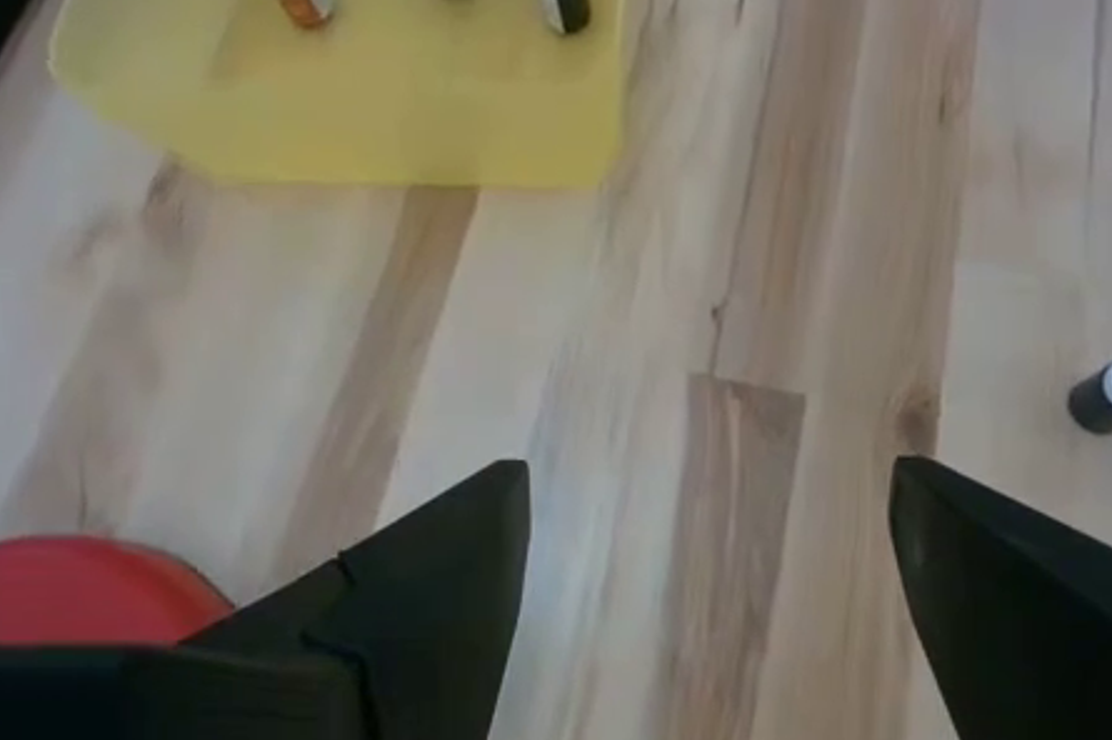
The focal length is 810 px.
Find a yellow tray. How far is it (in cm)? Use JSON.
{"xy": [433, 91], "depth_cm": 24.6}
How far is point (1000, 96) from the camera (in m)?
0.304
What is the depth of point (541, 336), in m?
0.283
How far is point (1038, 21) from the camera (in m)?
0.314
